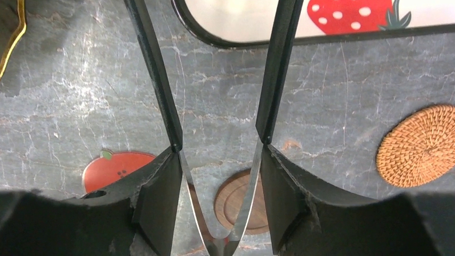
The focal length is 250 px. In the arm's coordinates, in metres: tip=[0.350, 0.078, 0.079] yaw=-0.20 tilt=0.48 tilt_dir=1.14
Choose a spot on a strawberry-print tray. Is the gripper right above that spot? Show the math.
Strawberry-print tray: pixel (354, 10)
Going straight down, the gripper lands at: (212, 106)
Gap right in the picture ≈ 0.108 m
Gap up in the picture ≈ 0.076 m
Picture right, in the arm's axes = (cos(yaw), sin(yaw)) = (cos(-0.20), sin(-0.20)) = (0.980, -0.199)
Picture up, in the arm's axes = (-sin(yaw), cos(yaw)) = (0.199, 0.980)
Move = gap right × picture right + gap up × picture up = 0.108 × (0.980, -0.199) + 0.076 × (0.199, 0.980) = (0.121, 0.053) m
Goal = tip + move = (0.350, 0.078) + (0.121, 0.053) = (0.471, 0.131) m
Length of the move = √(0.121² + 0.053²) = 0.132 m
Lined up (within 0.02 m)? 0.132 ≥ 0.02, so no
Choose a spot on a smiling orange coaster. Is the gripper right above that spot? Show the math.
Smiling orange coaster: pixel (110, 167)
Going straight down, the gripper lands at: (212, 106)
Gap right in the picture ≈ -0.097 m
Gap up in the picture ≈ -0.059 m
Picture right, in the arm's axes = (cos(yaw), sin(yaw)) = (cos(-0.20), sin(-0.20)) = (0.980, -0.199)
Picture up, in the arm's axes = (-sin(yaw), cos(yaw)) = (0.199, 0.980)
Move = gap right × picture right + gap up × picture up = -0.097 × (0.980, -0.199) + (-0.059) × (0.199, 0.980) = (-0.107, -0.039) m
Goal = tip + move = (0.350, 0.078) + (-0.107, -0.039) = (0.243, 0.039) m
Length of the move = √((-0.107)² + (-0.039)²) = 0.114 m
Lined up (within 0.02 m)? 0.114 ≥ 0.02, so no
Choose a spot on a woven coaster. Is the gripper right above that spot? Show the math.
Woven coaster: pixel (422, 148)
Going straight down, the gripper lands at: (212, 106)
Gap right in the picture ≈ 0.214 m
Gap up in the picture ≈ -0.054 m
Picture right, in the arm's axes = (cos(yaw), sin(yaw)) = (cos(-0.20), sin(-0.20)) = (0.980, -0.199)
Picture up, in the arm's axes = (-sin(yaw), cos(yaw)) = (0.199, 0.980)
Move = gap right × picture right + gap up × picture up = 0.214 × (0.980, -0.199) + (-0.054) × (0.199, 0.980) = (0.199, -0.096) m
Goal = tip + move = (0.350, 0.078) + (0.199, -0.096) = (0.549, -0.018) m
Length of the move = √(0.199² + (-0.096)²) = 0.221 m
Lined up (within 0.02 m)? 0.221 ≥ 0.02, so no
